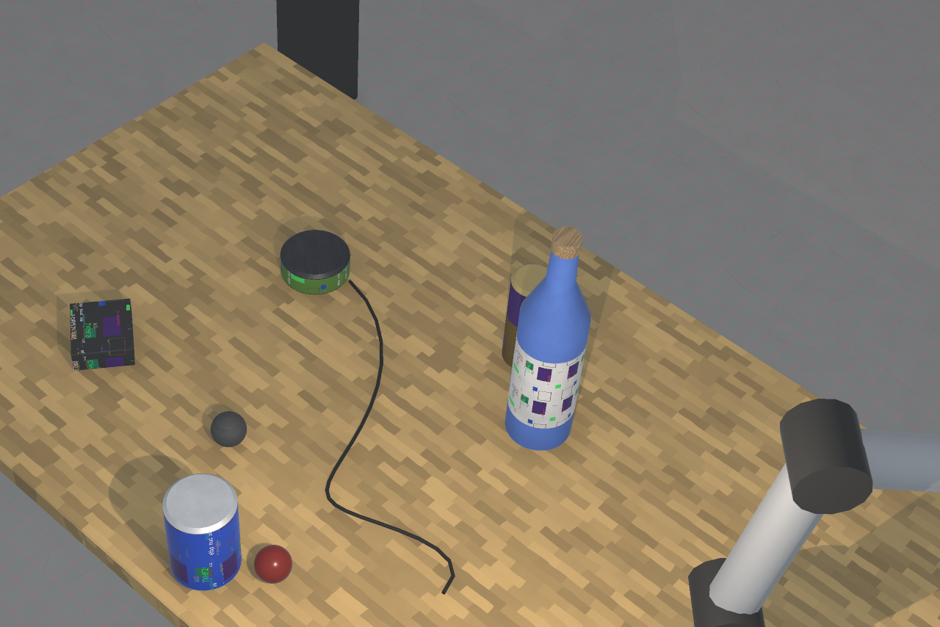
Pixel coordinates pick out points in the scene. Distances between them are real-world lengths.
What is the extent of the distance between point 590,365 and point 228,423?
0.437 meters

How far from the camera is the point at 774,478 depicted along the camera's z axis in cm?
177.3

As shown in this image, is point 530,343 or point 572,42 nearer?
point 530,343

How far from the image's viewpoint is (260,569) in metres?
1.610

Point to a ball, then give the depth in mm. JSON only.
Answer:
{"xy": [272, 564], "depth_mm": 1607}

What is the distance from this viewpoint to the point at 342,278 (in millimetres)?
1917

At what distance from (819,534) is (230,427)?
2.151 ft

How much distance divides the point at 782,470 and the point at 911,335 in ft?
5.905

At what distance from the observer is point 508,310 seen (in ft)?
5.913

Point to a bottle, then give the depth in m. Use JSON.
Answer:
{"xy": [549, 351], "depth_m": 1.653}

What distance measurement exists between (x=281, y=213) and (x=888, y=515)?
83.1cm

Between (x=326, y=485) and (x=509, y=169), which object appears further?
(x=509, y=169)

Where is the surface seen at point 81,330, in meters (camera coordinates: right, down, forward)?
(-0.448, 0.019, 1.815)

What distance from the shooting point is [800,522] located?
1296 mm

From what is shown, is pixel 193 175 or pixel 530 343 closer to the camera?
pixel 530 343

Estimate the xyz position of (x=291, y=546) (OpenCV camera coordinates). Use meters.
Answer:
(-0.189, 0.247, 1.666)

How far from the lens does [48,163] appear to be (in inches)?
124.22

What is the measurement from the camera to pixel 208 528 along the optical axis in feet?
5.068

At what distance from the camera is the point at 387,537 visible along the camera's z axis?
1682 mm
